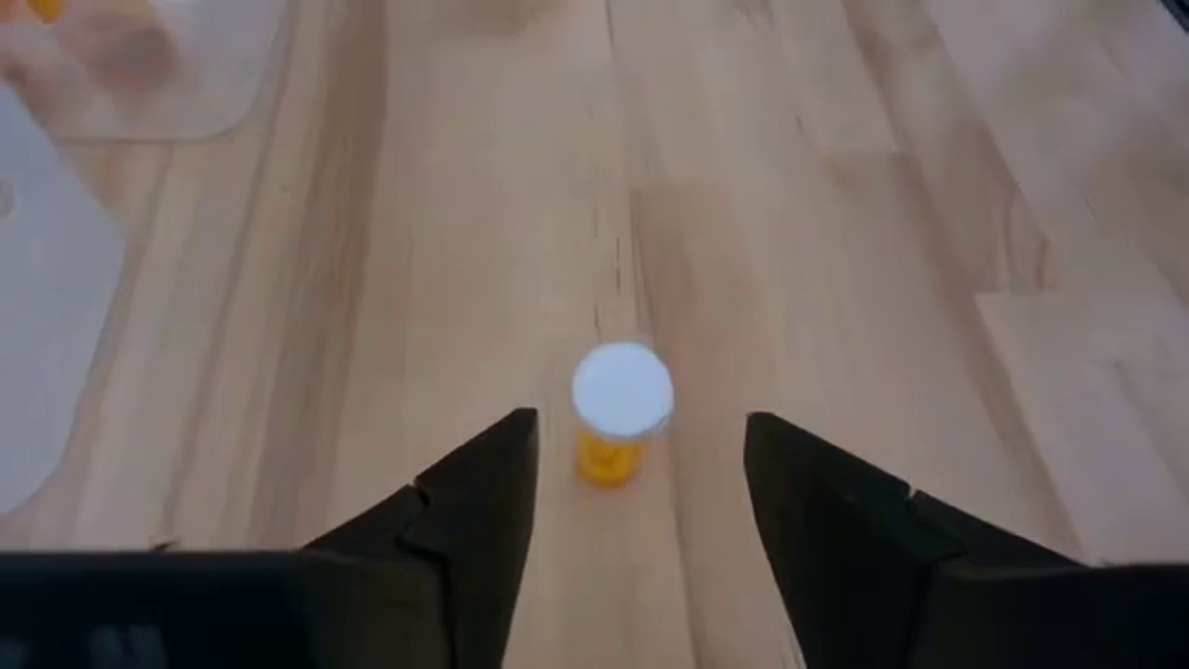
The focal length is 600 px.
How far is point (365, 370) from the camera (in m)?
0.222
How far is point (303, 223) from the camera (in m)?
0.250
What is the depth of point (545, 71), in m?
0.302
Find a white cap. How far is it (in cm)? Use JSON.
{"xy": [621, 378], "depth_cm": 16.0}
